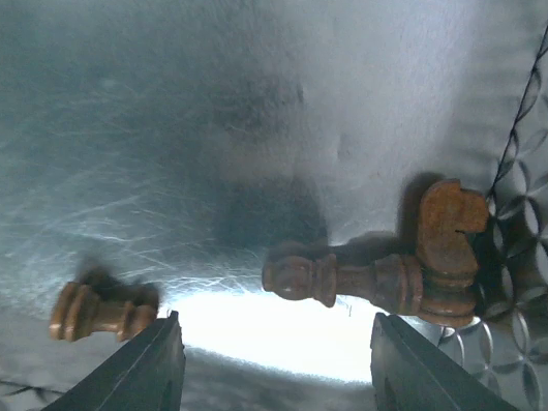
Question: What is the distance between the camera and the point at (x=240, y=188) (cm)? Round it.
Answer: 12

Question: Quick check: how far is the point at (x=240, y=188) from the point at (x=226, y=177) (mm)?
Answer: 5

